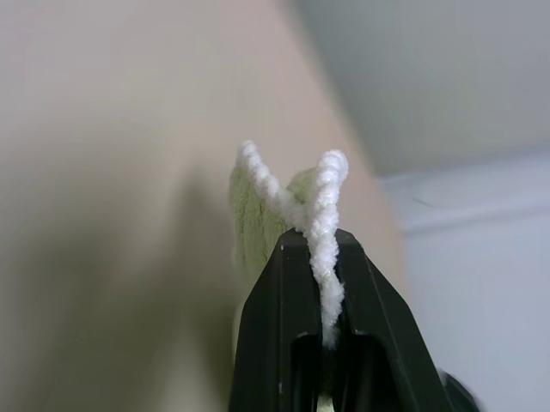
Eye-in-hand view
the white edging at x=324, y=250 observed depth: 2.7 in
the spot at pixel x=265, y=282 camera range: 2.6 in
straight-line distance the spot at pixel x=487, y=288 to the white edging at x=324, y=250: 34.8 in
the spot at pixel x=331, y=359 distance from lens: 2.5 in
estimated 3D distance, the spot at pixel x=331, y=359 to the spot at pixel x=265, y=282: 0.7 in
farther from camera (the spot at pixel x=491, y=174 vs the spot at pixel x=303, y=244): the spot at pixel x=491, y=174
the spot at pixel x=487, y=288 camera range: 30.9 in
